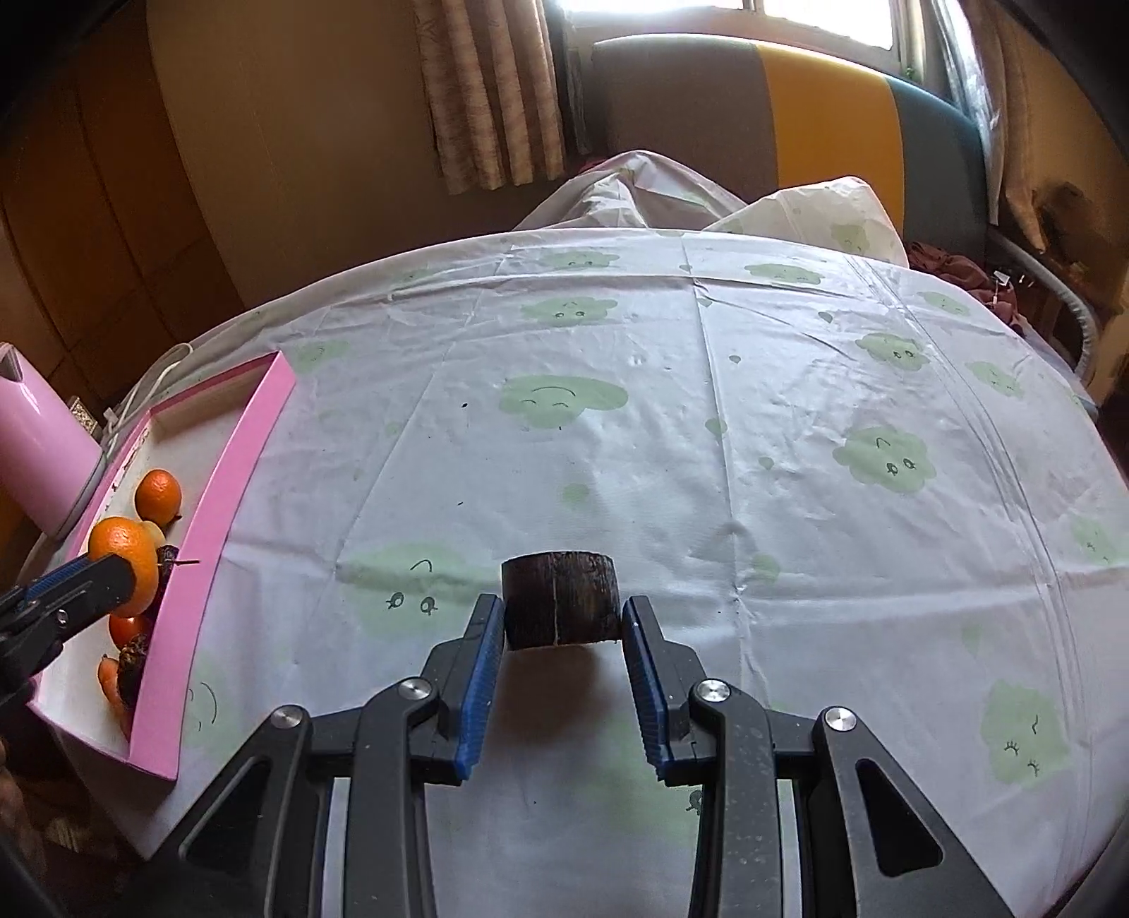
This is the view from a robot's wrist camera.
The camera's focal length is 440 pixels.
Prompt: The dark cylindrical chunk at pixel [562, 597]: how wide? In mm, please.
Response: Approximately 32 mm

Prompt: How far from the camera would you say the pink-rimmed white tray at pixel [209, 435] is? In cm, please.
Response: Approximately 26.5 cm

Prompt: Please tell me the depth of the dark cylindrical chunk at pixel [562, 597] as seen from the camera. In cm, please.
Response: Approximately 11.7 cm

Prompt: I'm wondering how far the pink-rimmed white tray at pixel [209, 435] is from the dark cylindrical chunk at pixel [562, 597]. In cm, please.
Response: Approximately 33.0 cm

